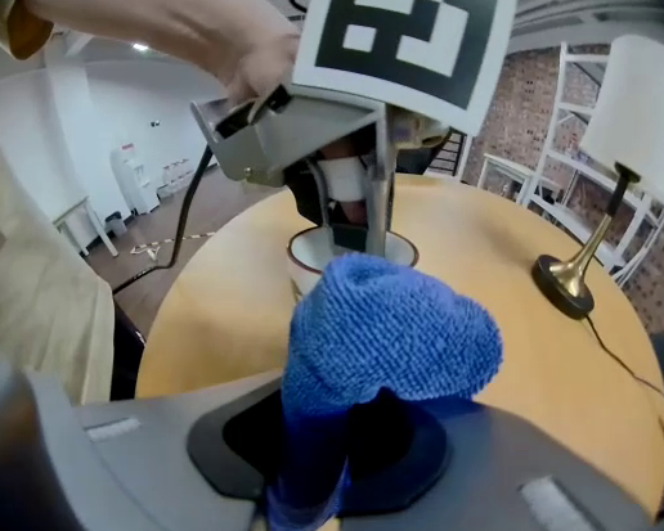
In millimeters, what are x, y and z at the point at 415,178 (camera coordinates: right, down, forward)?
(291, -308, 627)

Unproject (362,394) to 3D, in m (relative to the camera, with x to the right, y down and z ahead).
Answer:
(0.011, 0.047, 0.063)

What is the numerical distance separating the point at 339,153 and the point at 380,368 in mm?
86

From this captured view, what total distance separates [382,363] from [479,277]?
0.872 ft

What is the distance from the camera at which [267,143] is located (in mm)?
75

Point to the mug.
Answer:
(319, 255)

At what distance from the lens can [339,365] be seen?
6.5 cm

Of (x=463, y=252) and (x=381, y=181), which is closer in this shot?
(x=381, y=181)

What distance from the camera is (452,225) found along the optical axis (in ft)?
1.178

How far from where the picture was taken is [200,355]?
5.95 inches

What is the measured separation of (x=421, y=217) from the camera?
37.9 centimetres

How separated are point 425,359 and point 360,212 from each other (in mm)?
68

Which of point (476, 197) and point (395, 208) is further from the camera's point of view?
point (476, 197)

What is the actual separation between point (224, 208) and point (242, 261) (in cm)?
248.0

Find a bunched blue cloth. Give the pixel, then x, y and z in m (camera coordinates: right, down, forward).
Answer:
[389,337], at (0.020, 0.025, 0.064)

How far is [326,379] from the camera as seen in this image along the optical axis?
6.5 cm

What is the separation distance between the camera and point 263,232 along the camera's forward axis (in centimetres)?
31.8

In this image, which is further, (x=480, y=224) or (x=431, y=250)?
(x=480, y=224)

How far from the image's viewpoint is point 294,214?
369 mm
